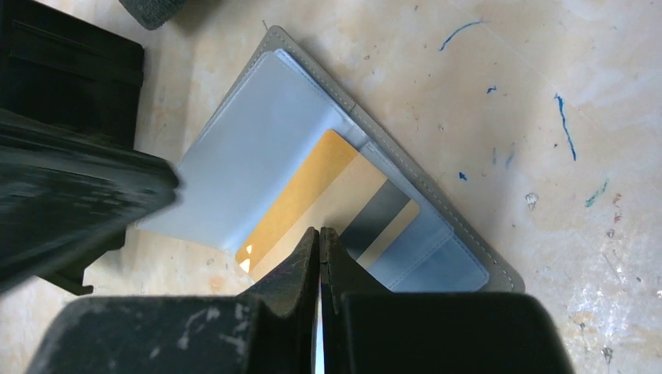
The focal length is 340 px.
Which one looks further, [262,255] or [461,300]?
[262,255]

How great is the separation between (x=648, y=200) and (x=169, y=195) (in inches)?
6.19

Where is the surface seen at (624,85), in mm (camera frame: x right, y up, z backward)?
(99, 35, -112)

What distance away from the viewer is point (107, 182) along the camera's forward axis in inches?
3.93

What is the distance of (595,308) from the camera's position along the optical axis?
11.5 cm

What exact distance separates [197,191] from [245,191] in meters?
0.028

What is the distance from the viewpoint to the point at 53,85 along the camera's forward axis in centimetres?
18.6

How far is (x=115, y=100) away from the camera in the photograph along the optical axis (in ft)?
0.720

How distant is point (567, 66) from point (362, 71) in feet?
0.264

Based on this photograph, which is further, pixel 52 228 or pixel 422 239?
pixel 422 239

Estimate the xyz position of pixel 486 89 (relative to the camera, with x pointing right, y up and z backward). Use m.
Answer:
(0.061, 0.039, -0.132)

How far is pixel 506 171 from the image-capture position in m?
0.128

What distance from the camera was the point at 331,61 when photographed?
0.165m

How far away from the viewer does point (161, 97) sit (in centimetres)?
22.5

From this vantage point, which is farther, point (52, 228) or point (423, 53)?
point (423, 53)

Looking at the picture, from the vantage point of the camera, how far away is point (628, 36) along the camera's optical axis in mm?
112

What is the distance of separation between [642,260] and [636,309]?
1.6 centimetres
